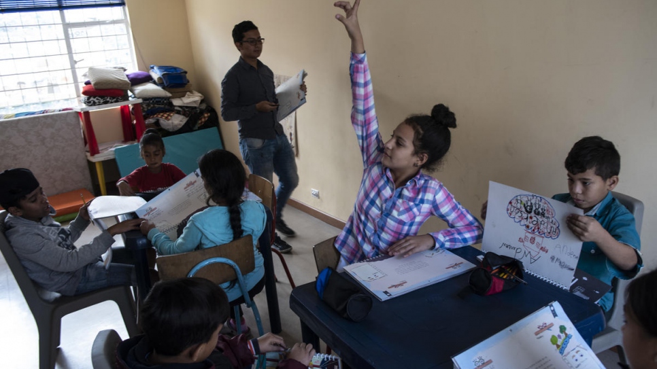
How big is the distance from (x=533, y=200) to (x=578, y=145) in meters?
0.37

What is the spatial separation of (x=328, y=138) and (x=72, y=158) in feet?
8.81

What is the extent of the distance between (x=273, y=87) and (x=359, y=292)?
94.0 inches

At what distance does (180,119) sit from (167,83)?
15.9 inches

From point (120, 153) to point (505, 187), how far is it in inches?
158

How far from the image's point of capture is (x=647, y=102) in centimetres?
174

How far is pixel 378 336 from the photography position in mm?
1077

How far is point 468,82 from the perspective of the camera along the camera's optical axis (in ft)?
7.75

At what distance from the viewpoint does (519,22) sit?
6.81 ft

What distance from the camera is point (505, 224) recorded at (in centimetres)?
140

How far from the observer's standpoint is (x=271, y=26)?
3812mm

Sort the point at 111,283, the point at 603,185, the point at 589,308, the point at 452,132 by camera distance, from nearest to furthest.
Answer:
1. the point at 589,308
2. the point at 603,185
3. the point at 111,283
4. the point at 452,132

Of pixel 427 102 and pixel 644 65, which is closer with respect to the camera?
pixel 644 65

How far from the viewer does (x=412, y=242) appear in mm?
1467

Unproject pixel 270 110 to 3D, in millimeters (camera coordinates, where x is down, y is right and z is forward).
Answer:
(-510, -400, 3107)

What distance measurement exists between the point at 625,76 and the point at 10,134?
4.70 m

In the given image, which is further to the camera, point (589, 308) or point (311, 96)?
point (311, 96)

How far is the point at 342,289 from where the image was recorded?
121 cm

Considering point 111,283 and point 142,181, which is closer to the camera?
point 111,283

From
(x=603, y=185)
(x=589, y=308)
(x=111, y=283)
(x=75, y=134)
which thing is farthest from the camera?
(x=75, y=134)

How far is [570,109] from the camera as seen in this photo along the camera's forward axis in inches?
77.8

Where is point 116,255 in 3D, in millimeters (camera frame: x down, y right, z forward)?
(369, -1094, 2332)

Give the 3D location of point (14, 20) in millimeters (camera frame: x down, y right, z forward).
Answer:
(-1586, -3024, 4352)
